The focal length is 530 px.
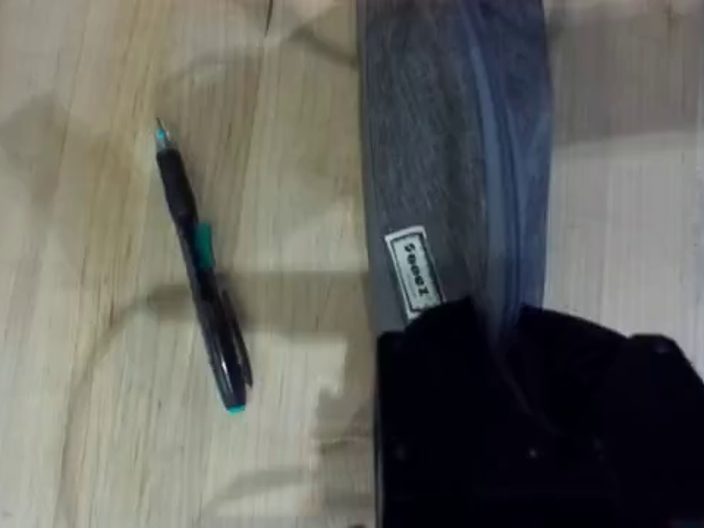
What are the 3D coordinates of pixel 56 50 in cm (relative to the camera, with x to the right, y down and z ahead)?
(-15.0, -10.8, 27.5)

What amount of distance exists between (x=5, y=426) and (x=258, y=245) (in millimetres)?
144

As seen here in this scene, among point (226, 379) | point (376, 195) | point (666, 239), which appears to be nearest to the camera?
point (376, 195)

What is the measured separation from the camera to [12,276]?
0.855 ft

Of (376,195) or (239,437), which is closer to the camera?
(376,195)

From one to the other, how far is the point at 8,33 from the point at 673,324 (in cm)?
36.6

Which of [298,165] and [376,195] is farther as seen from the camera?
[298,165]

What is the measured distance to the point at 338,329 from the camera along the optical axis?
0.850 ft

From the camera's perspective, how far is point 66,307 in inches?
10.20

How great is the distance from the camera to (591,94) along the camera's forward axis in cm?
27.7

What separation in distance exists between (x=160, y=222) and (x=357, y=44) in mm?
134

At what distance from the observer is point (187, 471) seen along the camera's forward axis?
25.0cm

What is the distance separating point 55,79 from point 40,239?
0.082 metres

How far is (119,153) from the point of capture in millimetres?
269

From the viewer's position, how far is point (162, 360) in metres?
0.256

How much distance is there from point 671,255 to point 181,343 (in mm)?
247

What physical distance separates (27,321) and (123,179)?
8.2cm

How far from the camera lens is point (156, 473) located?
25.0 cm

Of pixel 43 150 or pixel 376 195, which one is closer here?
pixel 376 195

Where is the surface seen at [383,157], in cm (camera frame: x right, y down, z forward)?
(1.3, -4.4, 22.0)

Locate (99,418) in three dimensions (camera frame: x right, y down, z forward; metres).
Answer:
(-0.118, 0.073, 0.253)

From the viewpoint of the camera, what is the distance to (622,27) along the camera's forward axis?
0.282 m

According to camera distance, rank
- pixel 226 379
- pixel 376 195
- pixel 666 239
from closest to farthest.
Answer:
pixel 376 195
pixel 226 379
pixel 666 239
